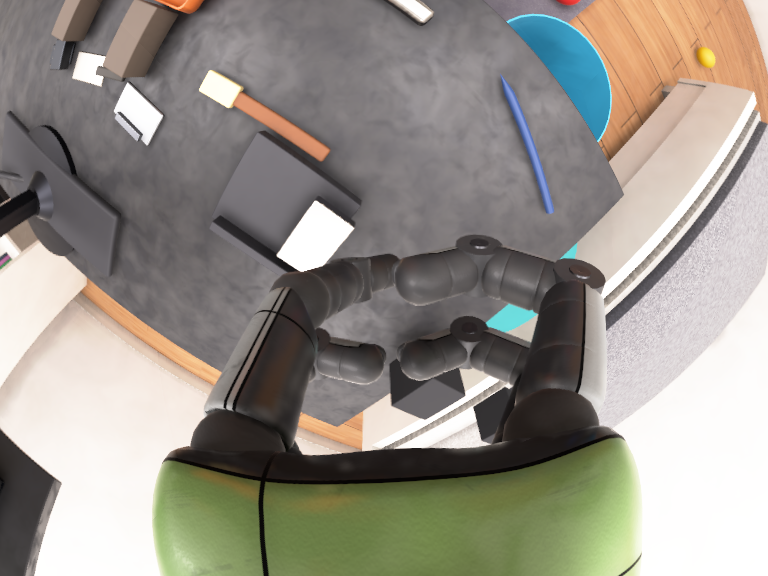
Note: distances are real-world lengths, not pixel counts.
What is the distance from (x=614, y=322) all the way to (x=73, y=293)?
8.667ft

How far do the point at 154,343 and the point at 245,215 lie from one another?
1860mm

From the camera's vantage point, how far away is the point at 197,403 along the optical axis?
1543 mm

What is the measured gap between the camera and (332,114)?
0.873 feet

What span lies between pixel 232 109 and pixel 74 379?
76.24 inches

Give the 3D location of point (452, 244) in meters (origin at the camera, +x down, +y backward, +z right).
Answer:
(-0.054, -0.355, 0.085)

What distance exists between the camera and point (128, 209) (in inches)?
11.92

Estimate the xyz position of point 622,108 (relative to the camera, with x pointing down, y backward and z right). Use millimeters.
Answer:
(-771, -787, 1025)

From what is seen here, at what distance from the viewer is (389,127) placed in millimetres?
276

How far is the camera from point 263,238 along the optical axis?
321 mm

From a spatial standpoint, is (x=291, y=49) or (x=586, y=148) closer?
(x=291, y=49)

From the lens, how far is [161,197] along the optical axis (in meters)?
0.300

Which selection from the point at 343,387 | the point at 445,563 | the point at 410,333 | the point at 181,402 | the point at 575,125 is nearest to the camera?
the point at 445,563

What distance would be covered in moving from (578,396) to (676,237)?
0.996 metres

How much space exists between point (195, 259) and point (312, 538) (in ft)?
1.406

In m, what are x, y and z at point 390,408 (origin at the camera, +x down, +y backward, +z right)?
(0.504, -1.154, 0.027)

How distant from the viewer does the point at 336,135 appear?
0.916 feet

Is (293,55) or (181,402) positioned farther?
(181,402)

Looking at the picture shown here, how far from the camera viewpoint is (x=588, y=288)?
0.065m

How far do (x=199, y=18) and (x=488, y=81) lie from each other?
0.336m

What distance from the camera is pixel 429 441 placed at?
1.050 metres

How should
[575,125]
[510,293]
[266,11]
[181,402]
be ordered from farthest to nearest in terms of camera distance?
[181,402]
[575,125]
[266,11]
[510,293]

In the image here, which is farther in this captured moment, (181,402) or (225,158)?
(181,402)
